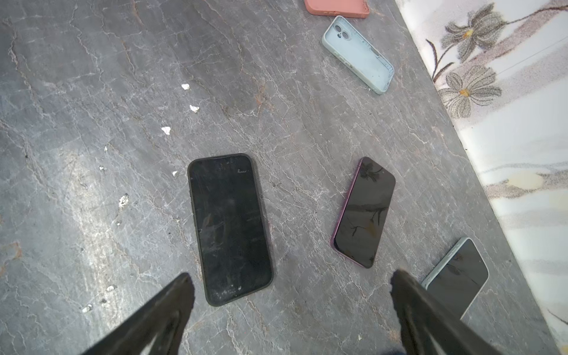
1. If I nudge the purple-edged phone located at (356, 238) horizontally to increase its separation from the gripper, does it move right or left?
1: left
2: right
2
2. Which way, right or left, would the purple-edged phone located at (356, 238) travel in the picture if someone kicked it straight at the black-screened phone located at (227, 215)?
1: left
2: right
1
